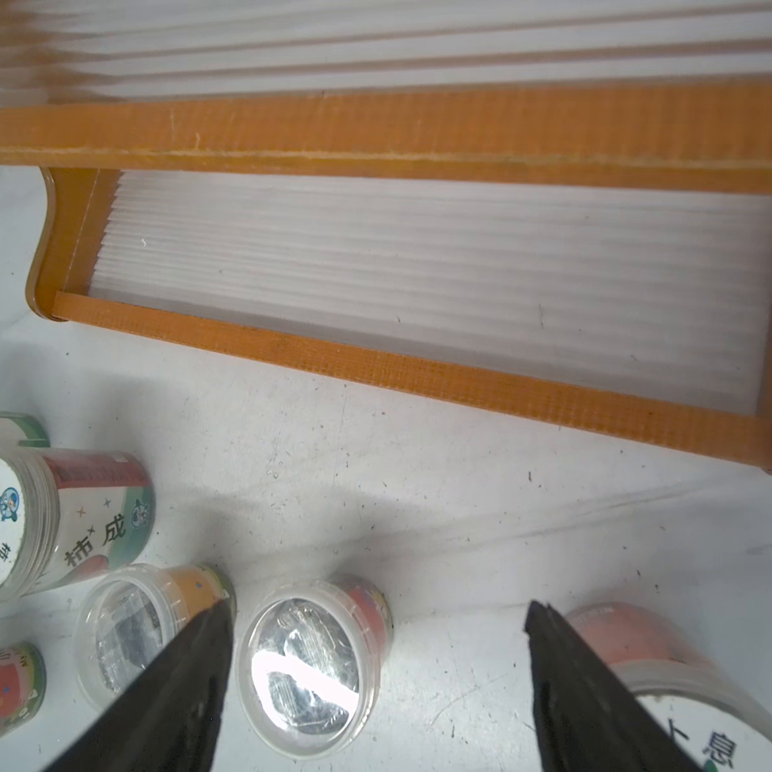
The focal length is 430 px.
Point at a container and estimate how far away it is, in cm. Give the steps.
Location: (44, 513)
Opposite edges: (22, 448), (60, 585)
Apparent size = √((60 − 22)² + (585 − 448)²) = 142 px
Physical size ≈ 8.1 cm
Depth = focal length × physical size ÷ apparent size = 430 × 8.1 ÷ 142 = 24.5 cm
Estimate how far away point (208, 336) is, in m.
0.301
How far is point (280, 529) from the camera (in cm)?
28.0
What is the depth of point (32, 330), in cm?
38.2
